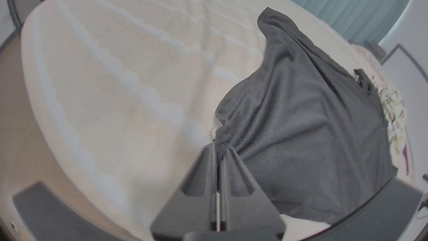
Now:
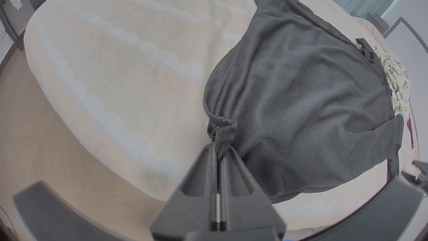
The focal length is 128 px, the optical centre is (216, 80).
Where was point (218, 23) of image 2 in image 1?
[209, 55]
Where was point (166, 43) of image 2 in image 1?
[150, 76]
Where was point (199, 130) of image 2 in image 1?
[172, 181]
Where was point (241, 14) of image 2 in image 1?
[236, 46]
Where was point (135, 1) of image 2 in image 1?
[128, 19]
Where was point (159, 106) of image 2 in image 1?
[133, 150]
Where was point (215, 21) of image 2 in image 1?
[207, 53]
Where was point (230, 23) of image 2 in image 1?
[223, 55]
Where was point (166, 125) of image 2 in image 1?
[138, 172]
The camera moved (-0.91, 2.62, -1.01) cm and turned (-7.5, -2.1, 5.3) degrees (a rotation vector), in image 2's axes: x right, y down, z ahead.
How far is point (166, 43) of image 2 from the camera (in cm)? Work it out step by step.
Match in image 1: (150, 76)
Lens distortion: too large to triangulate
Estimated depth ≈ 13.1 cm
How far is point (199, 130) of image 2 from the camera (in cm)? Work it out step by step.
Match in image 1: (172, 181)
Lens distortion: too large to triangulate
Estimated depth ≈ 9.3 cm
